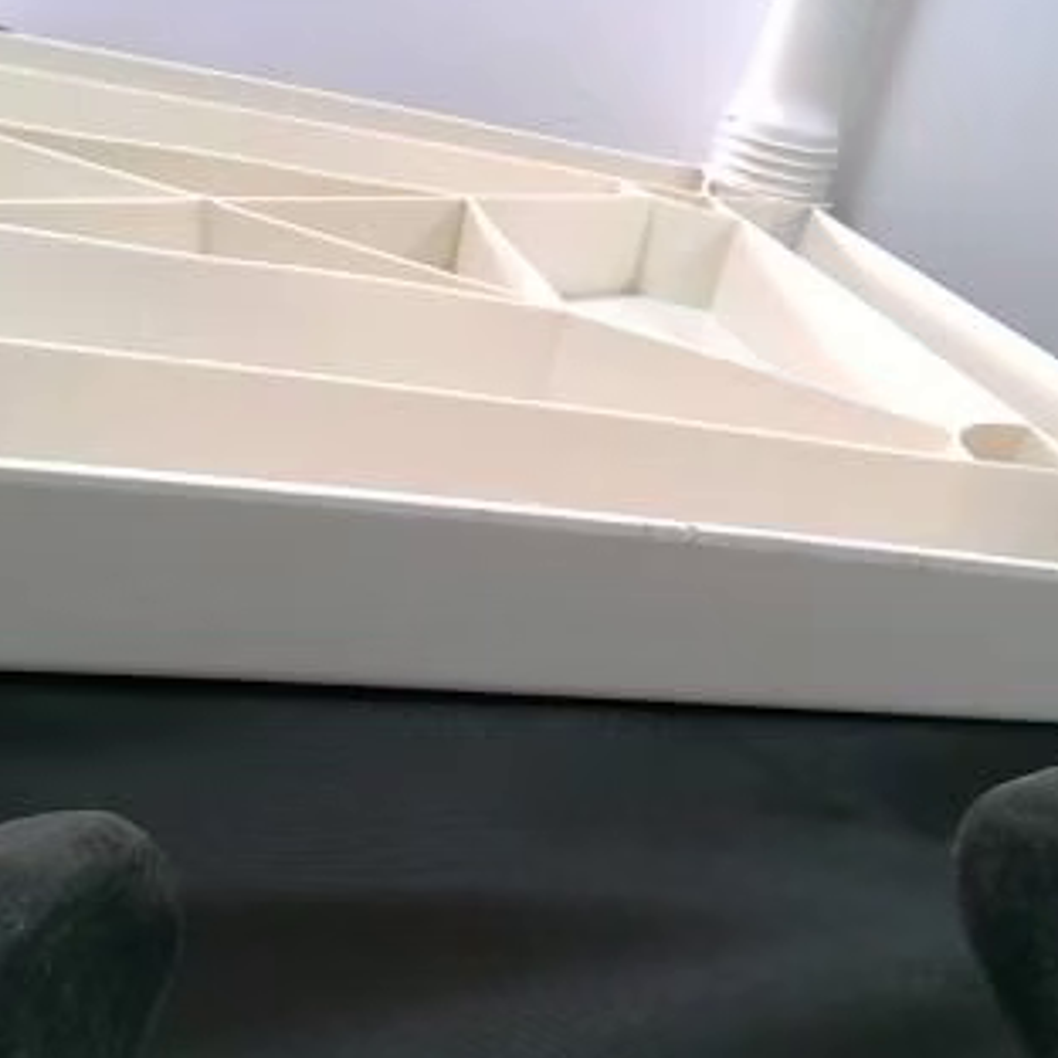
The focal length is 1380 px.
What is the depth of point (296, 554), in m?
0.17
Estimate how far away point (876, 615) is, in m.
0.20
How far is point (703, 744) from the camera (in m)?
0.20
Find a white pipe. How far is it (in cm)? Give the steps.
Location: (778, 147)
Edge pixels: (758, 47), (863, 76)
Size in the image = √((863 − 758)² + (76 − 47)²) = 109 px
Physical size ≈ 4.1 cm
Depth = focal length × physical size / size in the image = 1380 × 4.1 / 109 = 51.9 cm
